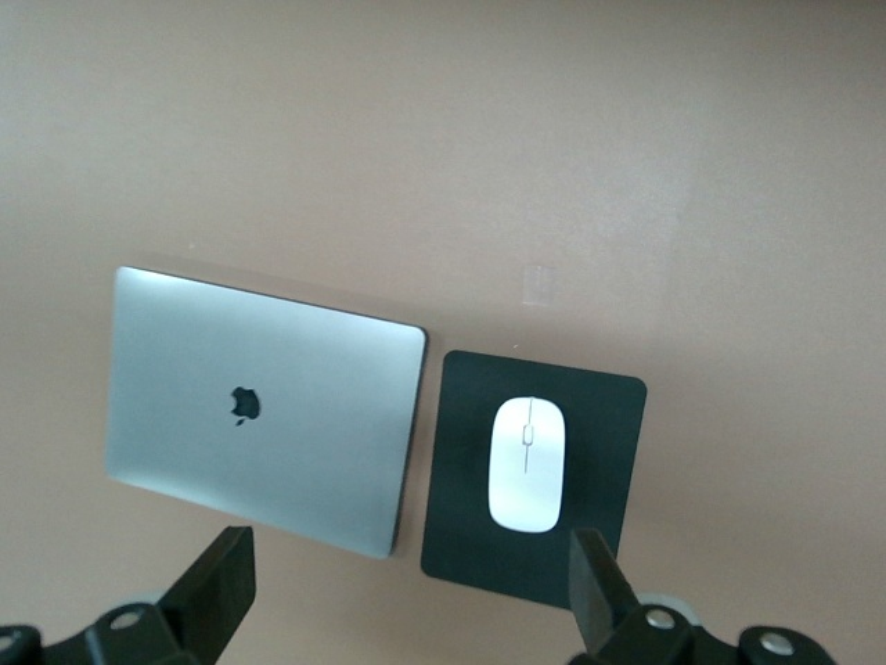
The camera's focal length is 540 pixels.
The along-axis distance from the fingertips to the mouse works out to 25.4 centimetres.
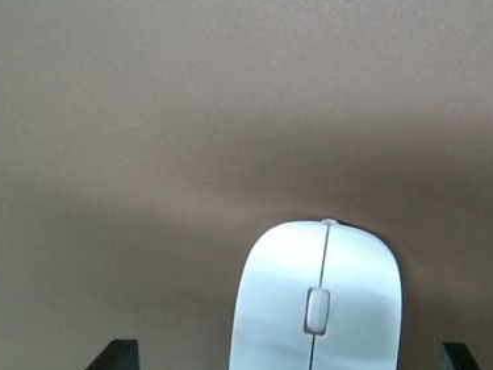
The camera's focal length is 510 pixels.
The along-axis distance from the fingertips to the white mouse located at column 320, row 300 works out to 1.5 centimetres.
